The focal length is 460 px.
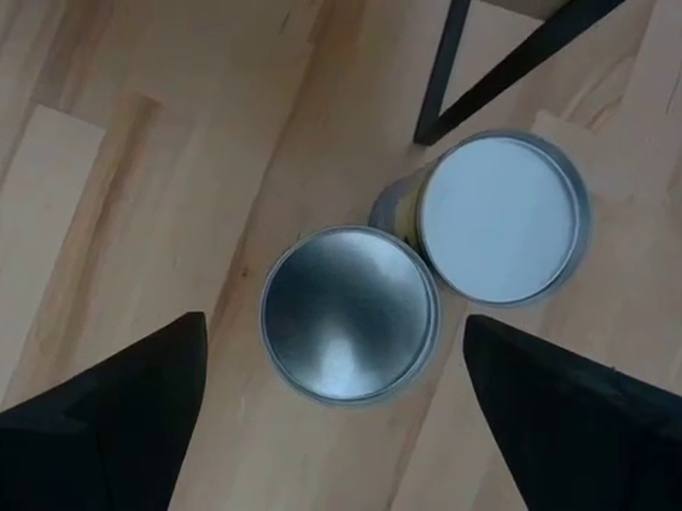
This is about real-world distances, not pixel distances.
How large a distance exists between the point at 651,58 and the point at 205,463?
0.362 metres

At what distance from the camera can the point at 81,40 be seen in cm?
24.9

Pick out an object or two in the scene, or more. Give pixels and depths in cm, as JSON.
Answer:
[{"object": "can", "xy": [351, 315], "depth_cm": 17.5}]

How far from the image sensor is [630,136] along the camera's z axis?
0.296 meters

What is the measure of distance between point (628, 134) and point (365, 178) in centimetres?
16.6

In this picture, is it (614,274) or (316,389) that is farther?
(614,274)

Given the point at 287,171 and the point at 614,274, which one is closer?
the point at 287,171

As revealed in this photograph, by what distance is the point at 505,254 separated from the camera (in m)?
0.183

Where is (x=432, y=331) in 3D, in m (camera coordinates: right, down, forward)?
(0.035, 0.029, 0.180)

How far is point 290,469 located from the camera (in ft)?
0.861

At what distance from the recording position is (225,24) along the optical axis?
0.855ft

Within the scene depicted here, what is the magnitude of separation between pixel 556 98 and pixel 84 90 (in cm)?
27.8

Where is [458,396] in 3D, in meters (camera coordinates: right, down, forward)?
(0.069, 0.084, 0.278)

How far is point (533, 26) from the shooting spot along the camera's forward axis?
28.7 centimetres

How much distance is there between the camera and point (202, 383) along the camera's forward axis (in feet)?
0.324

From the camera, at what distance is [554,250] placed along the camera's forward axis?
0.611ft

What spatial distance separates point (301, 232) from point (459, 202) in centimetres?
11.0

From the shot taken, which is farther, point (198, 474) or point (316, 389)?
point (198, 474)
